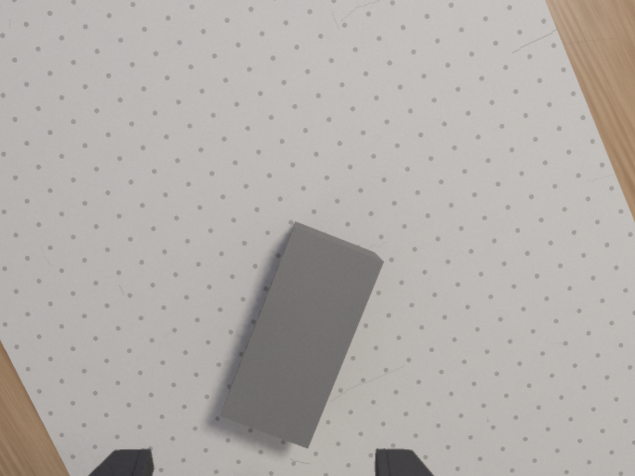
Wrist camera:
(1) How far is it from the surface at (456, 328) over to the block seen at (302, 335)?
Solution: 64 mm
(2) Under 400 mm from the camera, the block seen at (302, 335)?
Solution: Yes
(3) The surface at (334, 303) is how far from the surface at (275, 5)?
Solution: 108 mm
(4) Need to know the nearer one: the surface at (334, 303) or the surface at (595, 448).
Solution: The surface at (334, 303)
